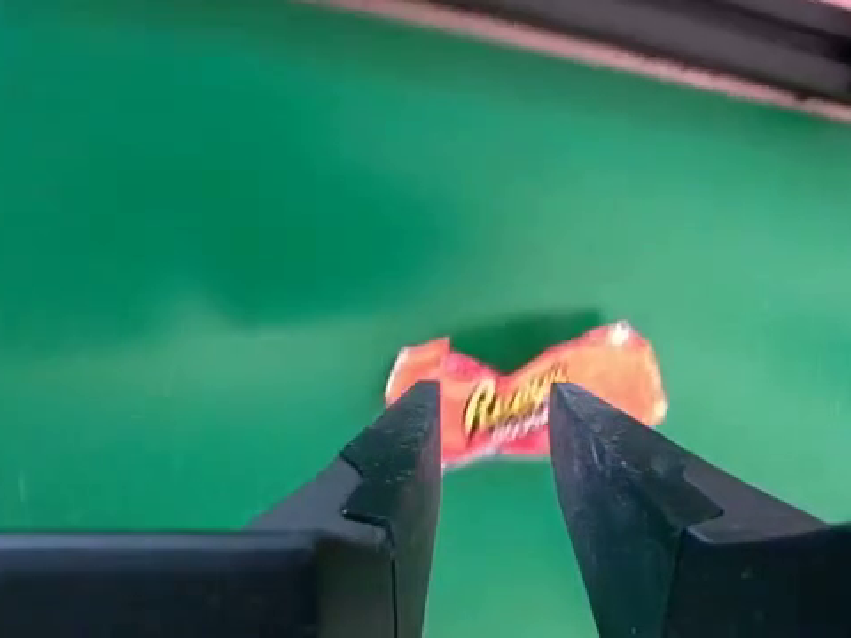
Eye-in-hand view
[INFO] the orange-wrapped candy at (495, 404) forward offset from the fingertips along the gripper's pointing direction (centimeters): 4
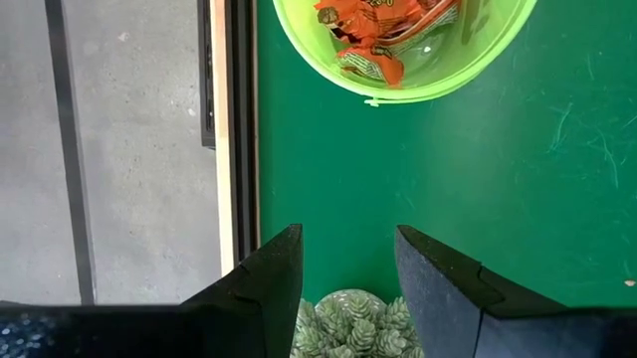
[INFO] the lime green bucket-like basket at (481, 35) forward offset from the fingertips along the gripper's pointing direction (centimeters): 14
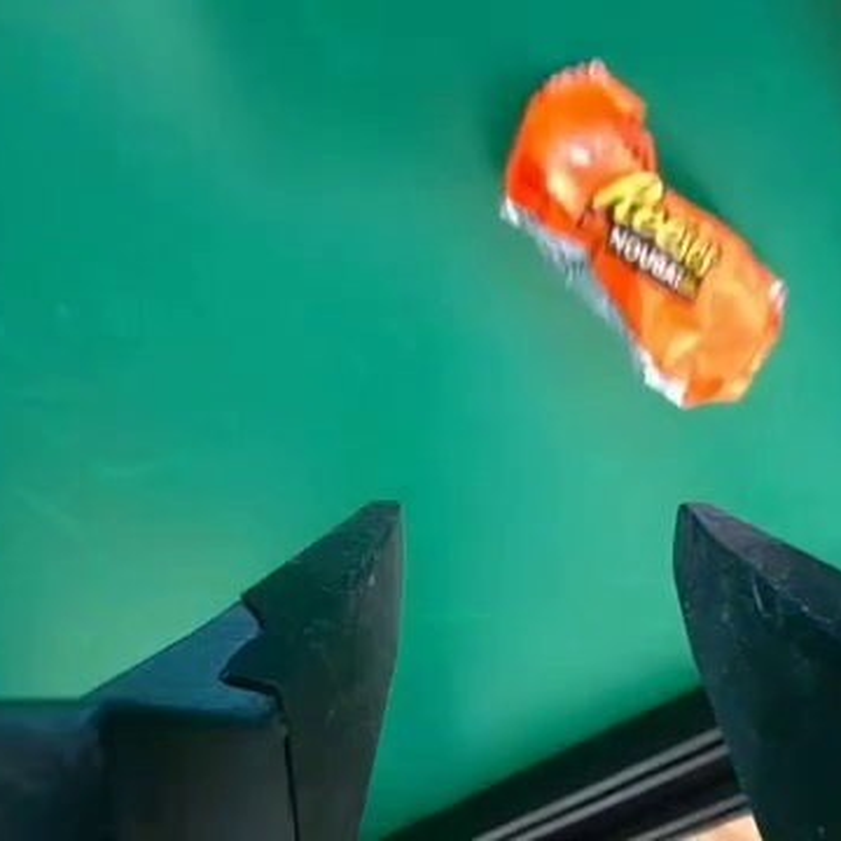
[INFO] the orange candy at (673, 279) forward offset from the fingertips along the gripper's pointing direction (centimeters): 5
